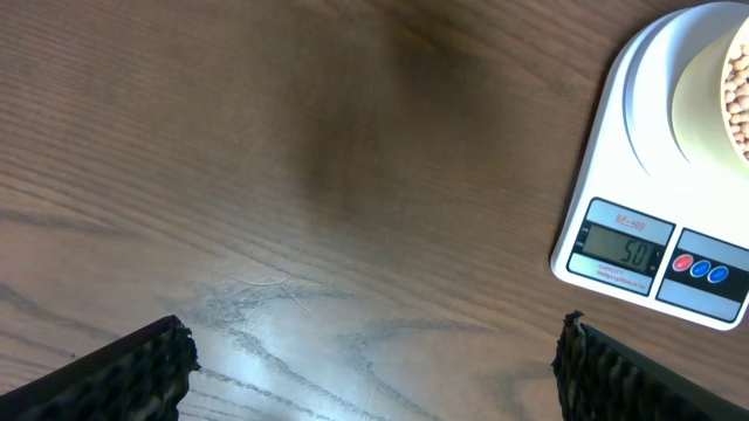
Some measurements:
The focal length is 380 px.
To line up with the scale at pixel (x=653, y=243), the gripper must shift right.
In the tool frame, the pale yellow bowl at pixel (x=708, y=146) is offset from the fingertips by twenty centimetres to the right, one centimetre up and fifteen centimetres forward.
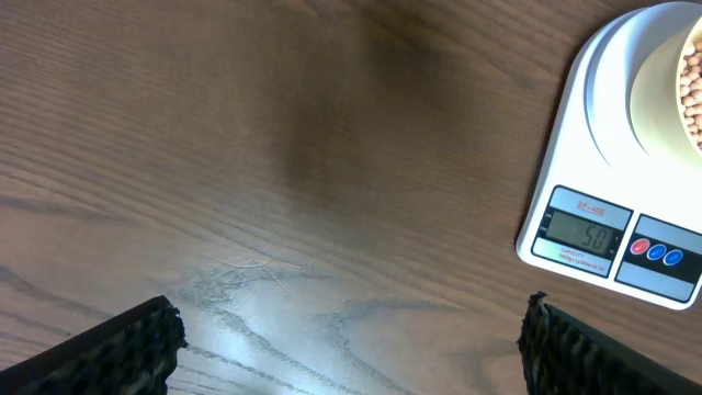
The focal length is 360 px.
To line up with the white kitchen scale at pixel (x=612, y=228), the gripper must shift right.
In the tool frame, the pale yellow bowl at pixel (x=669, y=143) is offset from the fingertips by twenty-one centimetres to the right, zero centimetres up and fifteen centimetres forward.
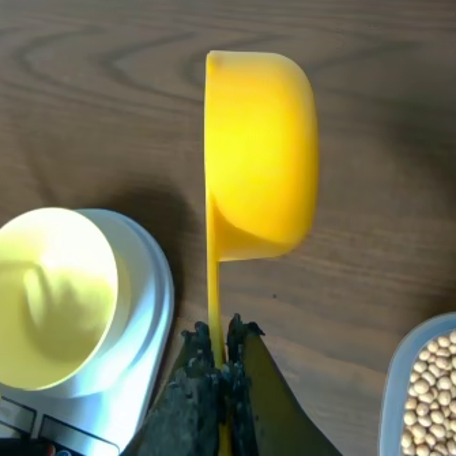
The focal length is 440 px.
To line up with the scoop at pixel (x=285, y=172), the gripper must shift right.
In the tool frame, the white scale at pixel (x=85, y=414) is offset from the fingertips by nine centimetres to the left, twenty centimetres down and sixteen centimetres forward.
